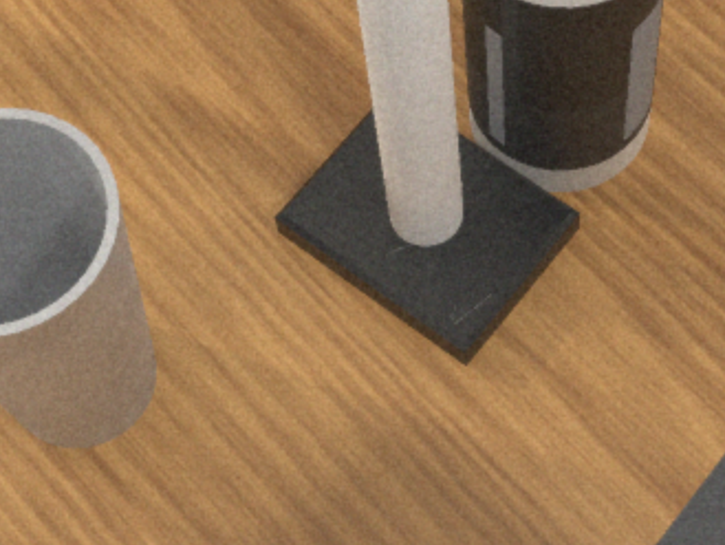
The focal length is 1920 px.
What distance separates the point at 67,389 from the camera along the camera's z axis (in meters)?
0.534

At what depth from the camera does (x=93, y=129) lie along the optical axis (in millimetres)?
634

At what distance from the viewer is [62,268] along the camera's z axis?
22.76 inches

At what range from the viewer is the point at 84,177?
521 mm

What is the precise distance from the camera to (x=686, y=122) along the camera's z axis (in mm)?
618

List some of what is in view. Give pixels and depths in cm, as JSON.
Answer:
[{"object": "cup", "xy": [9, 254], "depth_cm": 56.4}]

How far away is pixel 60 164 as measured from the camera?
1.719 ft
